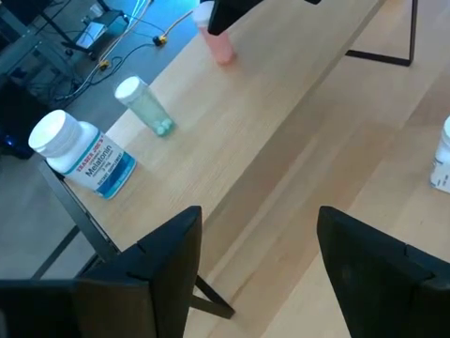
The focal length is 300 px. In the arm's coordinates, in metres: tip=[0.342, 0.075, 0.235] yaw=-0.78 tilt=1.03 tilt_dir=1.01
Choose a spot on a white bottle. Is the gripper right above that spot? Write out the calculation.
White bottle: at (80, 155)
Spot straight below the gripper: (331, 333)
Gap right in the image ~ -0.166 m
Gap up in the image ~ 0.116 m
Image right, in the arm's axes = (cos(yaw), sin(yaw)) = (cos(-0.78), sin(-0.78)) = (0.711, -0.703)
Image up, in the arm's axes = (-sin(yaw), cos(yaw)) = (0.703, 0.711)
Move = gap right * image right + gap up * image up = -0.166 * (0.711, -0.703) + 0.116 * (0.703, 0.711) = (-0.036, 0.199) m
Target = tip + move = (0.342, 0.075) + (-0.036, 0.199) = (0.306, 0.274) m
Distance to move = sqrt((-0.036)**2 + 0.199**2) = 0.202 m
Lined up (within 0.02 m)? 0.202 >= 0.02, so no
